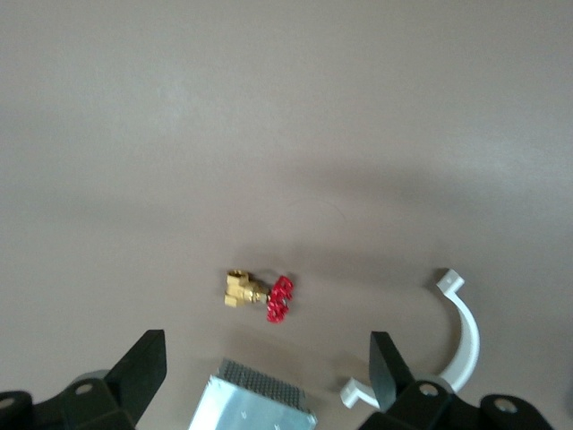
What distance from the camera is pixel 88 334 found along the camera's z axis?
424 millimetres

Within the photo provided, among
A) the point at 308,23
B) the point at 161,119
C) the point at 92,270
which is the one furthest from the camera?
the point at 92,270

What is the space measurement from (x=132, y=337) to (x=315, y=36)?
0.40 metres

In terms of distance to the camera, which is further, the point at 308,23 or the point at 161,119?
the point at 161,119

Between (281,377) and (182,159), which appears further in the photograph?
(281,377)

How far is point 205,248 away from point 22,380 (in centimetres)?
30.3

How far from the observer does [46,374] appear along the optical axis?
43.7 centimetres

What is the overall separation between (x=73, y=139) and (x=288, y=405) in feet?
1.25

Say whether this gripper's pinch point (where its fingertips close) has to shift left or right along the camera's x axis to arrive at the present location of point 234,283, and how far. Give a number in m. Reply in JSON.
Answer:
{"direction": "left", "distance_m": 0.050}

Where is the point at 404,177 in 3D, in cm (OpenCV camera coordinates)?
(12.3, -4.4, 37.0)

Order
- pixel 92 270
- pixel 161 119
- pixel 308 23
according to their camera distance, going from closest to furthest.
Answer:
pixel 308 23
pixel 161 119
pixel 92 270

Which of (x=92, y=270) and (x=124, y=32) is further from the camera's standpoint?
(x=92, y=270)

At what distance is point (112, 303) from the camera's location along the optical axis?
41.4 cm

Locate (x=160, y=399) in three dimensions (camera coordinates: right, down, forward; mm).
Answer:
(-164, 231, 438)

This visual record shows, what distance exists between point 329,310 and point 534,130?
29.1 centimetres

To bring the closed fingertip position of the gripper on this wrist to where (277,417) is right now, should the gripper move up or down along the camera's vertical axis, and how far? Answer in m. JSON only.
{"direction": "down", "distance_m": 0.164}

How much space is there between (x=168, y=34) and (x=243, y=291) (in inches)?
10.95

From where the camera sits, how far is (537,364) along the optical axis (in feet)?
1.33

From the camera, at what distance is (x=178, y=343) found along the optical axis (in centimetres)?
42.2

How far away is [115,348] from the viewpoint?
1.399 feet

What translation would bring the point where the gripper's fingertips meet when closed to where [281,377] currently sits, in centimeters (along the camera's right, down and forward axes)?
(0.1, 13.3, 26.1)

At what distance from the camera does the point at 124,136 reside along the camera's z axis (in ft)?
1.23

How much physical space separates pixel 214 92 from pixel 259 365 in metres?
0.32

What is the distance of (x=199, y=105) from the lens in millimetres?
364

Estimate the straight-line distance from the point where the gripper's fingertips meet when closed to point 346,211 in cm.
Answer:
23.8

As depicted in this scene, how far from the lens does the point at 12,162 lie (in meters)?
0.38

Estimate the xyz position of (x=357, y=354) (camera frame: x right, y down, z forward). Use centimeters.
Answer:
(8.2, 16.2, 41.4)
